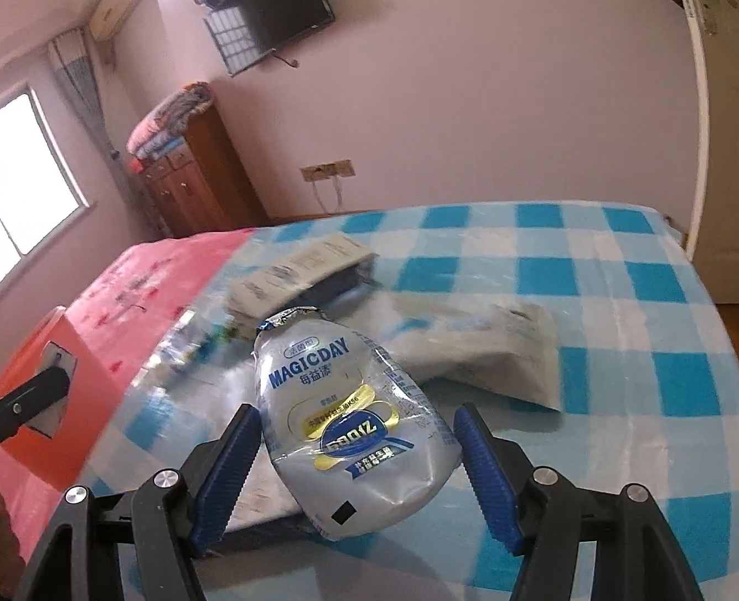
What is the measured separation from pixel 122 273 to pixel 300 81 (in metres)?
1.215

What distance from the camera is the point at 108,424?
28.3 cm

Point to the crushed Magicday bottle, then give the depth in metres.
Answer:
(347, 427), 0.104 metres

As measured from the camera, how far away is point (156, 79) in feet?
5.693

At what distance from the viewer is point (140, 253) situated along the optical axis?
1.285m

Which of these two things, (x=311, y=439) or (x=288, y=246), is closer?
(x=311, y=439)

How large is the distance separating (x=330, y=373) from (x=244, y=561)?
0.155 m

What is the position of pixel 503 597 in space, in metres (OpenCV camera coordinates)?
(0.069, 0.146, 0.111)

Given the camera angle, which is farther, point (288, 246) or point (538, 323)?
point (288, 246)

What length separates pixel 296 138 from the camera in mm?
1671

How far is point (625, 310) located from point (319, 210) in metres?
1.897

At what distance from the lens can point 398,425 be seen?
104mm

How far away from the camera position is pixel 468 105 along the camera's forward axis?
115.1 centimetres

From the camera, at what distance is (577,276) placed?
265 mm

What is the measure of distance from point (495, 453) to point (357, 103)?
62.88 inches

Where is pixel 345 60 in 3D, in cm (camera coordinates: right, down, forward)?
(-9.9, -105.9, 122.7)

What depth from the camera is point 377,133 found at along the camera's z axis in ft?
4.718

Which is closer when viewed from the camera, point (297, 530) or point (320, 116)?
point (297, 530)
